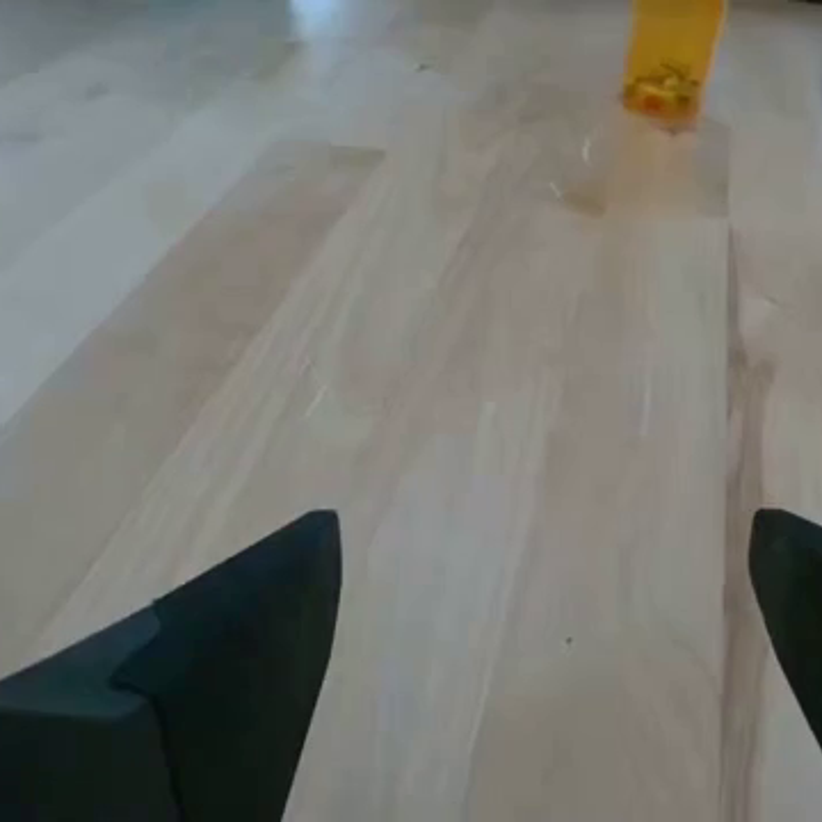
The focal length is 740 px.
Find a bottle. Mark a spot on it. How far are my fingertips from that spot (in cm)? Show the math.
Where the fingertips would meet: at (551, 546), depth: about 11.0 cm
Bottle: at (663, 94), depth: about 34.2 cm
Forward = object depth - fingertip depth = 34.2 - 11.0 = 23.2 cm
Right of the fingertips: about 7.4 cm
Down from the fingertips: about -16.9 cm
Distance = sqrt(forward^2 + right^2 + down^2) = sqrt(23.2^2 + 7.4^2 + (-16.9)^2) = 29.6 cm
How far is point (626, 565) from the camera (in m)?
0.171
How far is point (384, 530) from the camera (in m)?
0.175
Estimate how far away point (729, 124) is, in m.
0.340
